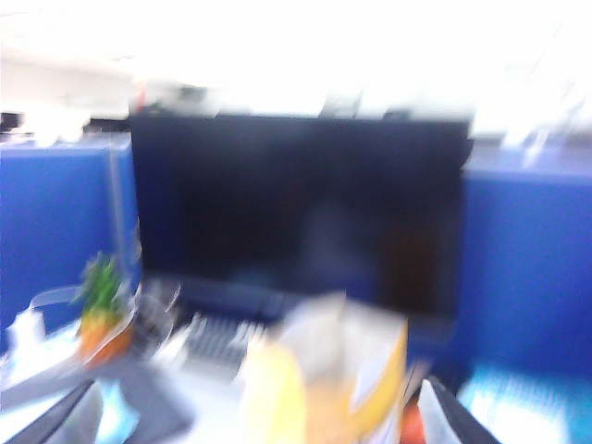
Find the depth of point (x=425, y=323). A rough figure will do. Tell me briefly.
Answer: 67 cm from the camera.
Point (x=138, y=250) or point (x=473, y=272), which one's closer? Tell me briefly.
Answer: Point (x=473, y=272), I think.
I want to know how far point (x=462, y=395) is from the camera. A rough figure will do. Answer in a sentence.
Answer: The camera is 67 cm from point (x=462, y=395).
